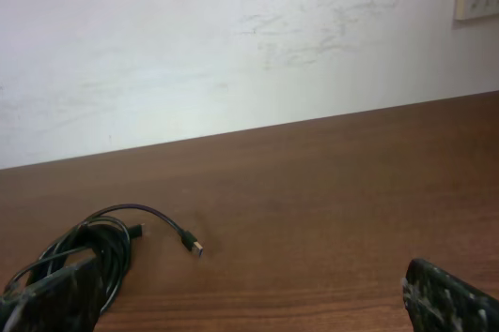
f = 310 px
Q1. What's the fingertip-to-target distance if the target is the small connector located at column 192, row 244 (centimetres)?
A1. From the end effector fingertips to the small connector located at column 192, row 244 it is 27.5 centimetres.

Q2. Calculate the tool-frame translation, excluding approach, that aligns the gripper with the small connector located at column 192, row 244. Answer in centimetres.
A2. In the gripper's own frame, pointing the fingers straight at the small connector located at column 192, row 244 calls for a shift of 7.4 centimetres left and 15.8 centimetres down.

